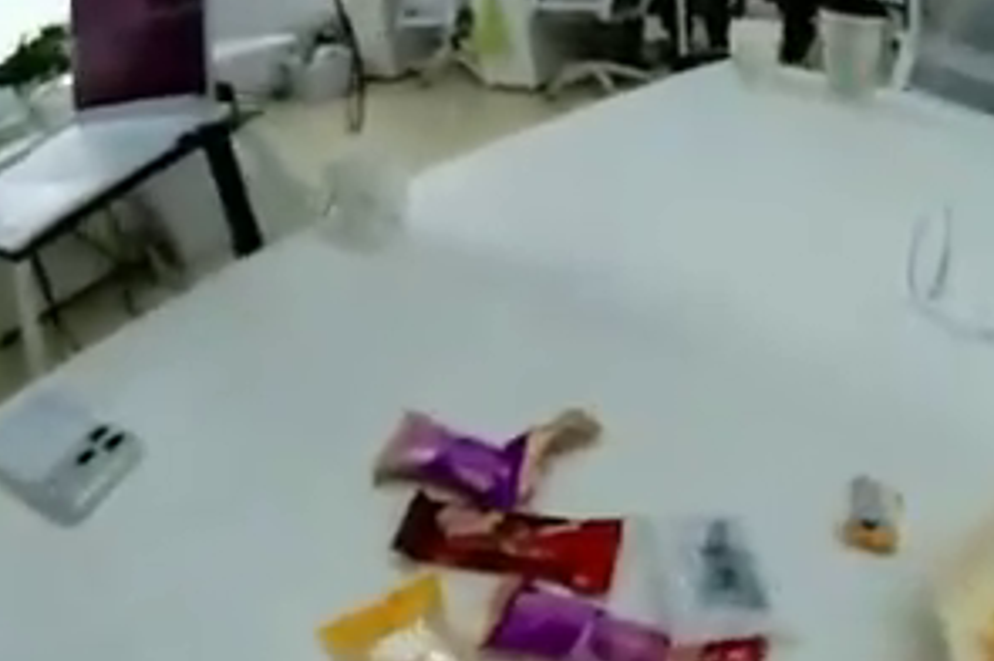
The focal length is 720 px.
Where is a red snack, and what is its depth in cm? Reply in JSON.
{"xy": [571, 554], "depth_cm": 28.9}
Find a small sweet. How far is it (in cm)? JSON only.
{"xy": [392, 639], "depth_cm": 25.7}
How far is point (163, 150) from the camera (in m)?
0.56
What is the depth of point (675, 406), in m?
0.37
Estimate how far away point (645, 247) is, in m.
0.51
